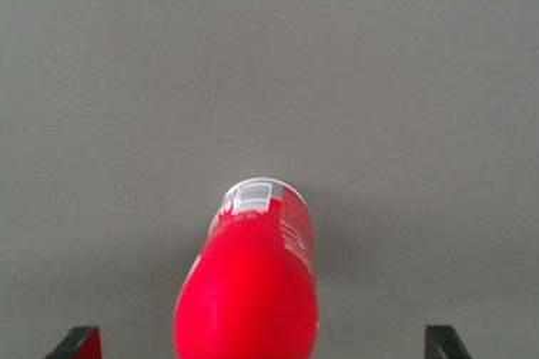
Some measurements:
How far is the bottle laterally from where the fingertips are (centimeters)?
0.4 centimeters left
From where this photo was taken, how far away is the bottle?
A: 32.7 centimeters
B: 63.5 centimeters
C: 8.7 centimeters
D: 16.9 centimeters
D: 16.9 centimeters
